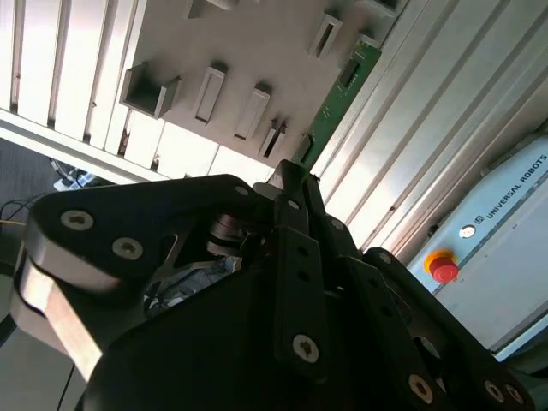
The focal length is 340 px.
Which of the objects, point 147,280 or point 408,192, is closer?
point 147,280

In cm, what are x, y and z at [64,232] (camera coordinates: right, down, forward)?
(-4.3, 0.6, 7.0)

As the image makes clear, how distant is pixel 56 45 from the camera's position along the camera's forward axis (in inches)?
12.96

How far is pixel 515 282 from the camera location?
42.1 cm

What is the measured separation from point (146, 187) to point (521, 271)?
1.552 ft

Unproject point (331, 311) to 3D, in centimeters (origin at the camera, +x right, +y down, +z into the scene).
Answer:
(1.6, 2.9, 9.0)

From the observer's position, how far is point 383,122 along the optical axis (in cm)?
35.5

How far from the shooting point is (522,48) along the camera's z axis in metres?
0.312

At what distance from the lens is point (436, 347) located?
99 millimetres

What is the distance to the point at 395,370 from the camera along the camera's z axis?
68 mm

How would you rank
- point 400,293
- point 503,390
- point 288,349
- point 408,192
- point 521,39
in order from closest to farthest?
point 288,349 < point 503,390 < point 400,293 < point 521,39 < point 408,192

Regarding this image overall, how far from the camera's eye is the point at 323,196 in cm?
40.5

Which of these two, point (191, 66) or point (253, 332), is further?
point (191, 66)

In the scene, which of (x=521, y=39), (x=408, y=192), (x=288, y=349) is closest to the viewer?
(x=288, y=349)

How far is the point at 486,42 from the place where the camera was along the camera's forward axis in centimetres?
31.1

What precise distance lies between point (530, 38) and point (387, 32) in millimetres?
131

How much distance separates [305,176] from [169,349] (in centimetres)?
10.8

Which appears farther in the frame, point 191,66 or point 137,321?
point 191,66

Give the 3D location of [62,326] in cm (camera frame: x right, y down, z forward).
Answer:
(-4.4, 2.6, 7.1)

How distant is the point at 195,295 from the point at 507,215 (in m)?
0.397

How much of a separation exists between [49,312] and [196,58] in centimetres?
29.9

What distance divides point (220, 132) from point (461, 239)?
0.293 metres

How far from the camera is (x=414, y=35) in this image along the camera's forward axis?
311 mm
